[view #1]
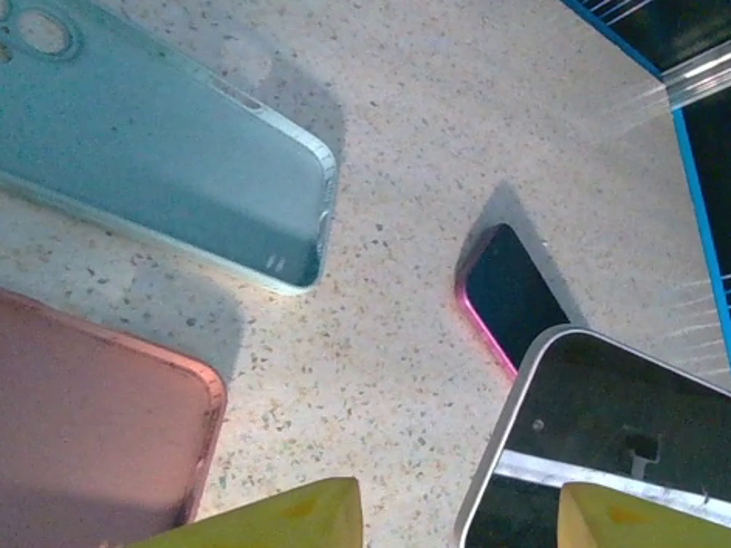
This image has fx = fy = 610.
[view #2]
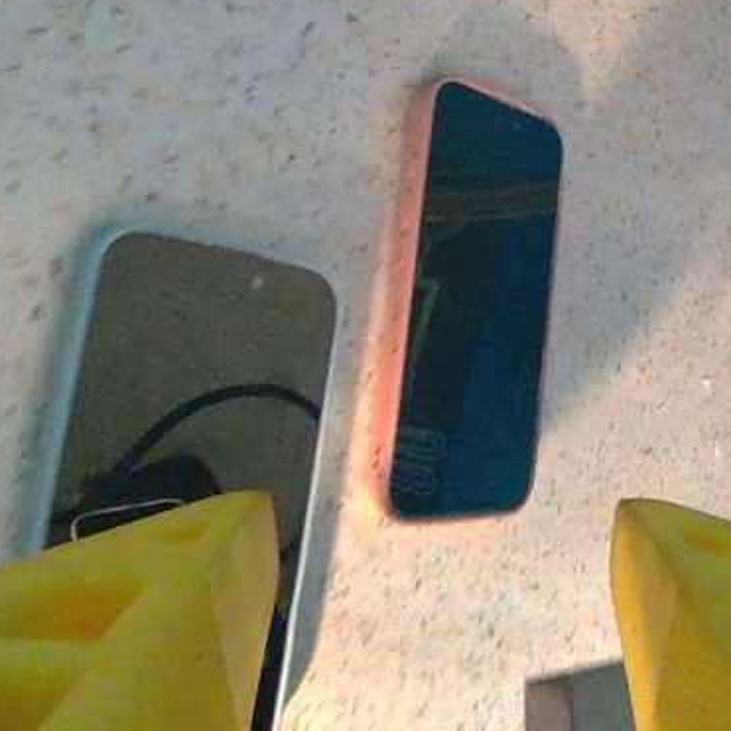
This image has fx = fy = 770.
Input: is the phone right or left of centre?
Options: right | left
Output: right
